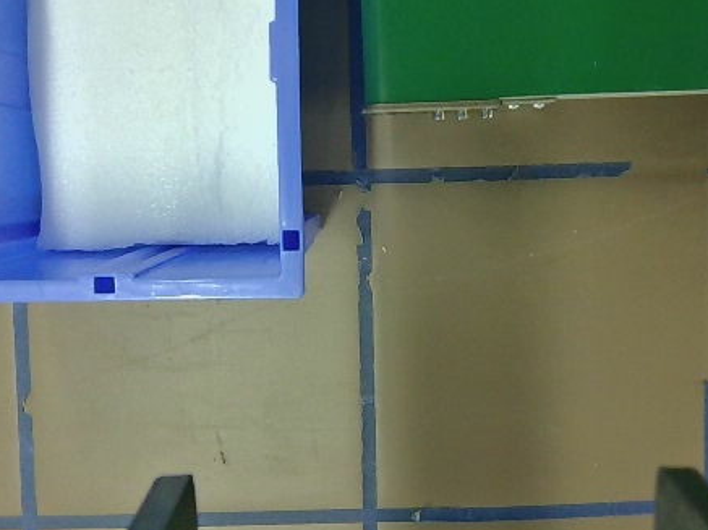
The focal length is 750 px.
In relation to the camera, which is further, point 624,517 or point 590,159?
point 624,517

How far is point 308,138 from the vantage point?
0.51 meters

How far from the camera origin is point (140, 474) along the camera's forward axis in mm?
538

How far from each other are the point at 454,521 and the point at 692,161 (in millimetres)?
299

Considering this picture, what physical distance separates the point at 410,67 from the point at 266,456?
286 millimetres

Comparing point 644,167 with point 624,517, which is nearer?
point 644,167

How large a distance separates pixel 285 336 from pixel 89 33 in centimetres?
23.6

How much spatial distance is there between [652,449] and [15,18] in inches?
20.09

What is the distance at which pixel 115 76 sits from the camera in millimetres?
469

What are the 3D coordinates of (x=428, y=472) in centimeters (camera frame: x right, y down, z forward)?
(5.2, 14.5, 53.5)

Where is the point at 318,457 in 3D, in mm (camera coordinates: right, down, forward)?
(-25, 135, 535)

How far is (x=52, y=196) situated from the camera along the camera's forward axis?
0.48m

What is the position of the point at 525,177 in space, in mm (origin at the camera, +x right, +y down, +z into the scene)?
(117, -60, 507)

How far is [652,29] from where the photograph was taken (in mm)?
425

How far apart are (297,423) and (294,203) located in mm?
210

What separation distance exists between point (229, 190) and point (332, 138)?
0.08 m

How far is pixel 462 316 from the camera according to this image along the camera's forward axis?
520mm

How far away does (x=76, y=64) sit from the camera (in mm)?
468

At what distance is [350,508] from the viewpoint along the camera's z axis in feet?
1.77

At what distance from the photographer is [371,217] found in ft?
1.68
